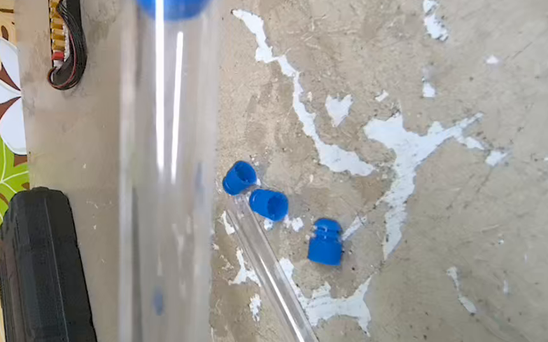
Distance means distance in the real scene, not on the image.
The Euclidean distance from pixel (252, 212) to pixel (102, 28) measures 291 mm.
The depth at pixel (252, 212) is 285 mm.
The straight-line distance between pixel (265, 276) and pixel (78, 178) is 308 mm.
In this image, the depth of pixel (102, 28) is roughly 441 mm.
From the camera's viewpoint, the farther of pixel (359, 117) and pixel (78, 178) is pixel (78, 178).
Pixel (270, 35) appears at a camera distance of 276 mm.
